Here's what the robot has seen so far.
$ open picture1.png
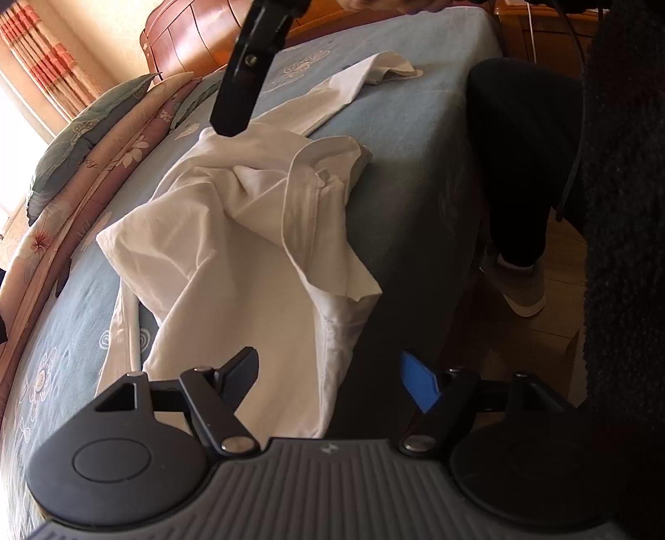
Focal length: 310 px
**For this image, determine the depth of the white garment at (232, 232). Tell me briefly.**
Its depth is about 9 inches.

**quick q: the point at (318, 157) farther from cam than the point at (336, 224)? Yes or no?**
Yes

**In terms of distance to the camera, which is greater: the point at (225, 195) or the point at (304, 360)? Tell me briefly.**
Looks like the point at (225, 195).

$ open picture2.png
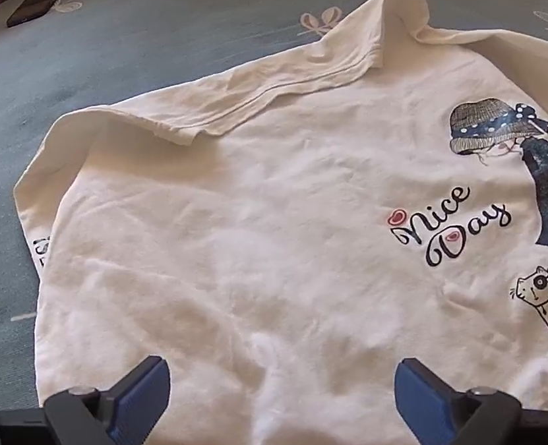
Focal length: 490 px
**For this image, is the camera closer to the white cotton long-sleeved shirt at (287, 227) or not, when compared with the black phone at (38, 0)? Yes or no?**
Yes

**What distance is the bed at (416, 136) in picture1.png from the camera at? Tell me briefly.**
Estimated at 11 inches.

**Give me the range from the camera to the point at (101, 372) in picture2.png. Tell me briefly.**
The point at (101, 372) in picture2.png sits about 8 inches away.

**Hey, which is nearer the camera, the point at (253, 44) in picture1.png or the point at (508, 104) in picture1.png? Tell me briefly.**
That's the point at (253, 44) in picture1.png.

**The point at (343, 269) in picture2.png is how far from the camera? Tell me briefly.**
I'd estimate 11 inches.

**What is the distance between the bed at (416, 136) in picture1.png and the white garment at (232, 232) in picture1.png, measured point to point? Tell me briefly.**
8 inches

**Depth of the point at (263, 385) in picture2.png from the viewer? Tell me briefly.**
The point at (263, 385) in picture2.png sits about 9 inches away.

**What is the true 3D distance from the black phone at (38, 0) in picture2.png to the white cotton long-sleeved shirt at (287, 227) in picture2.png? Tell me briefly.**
Around 27 inches, point to point.

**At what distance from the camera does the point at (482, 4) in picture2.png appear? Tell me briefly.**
It's 21 inches away.

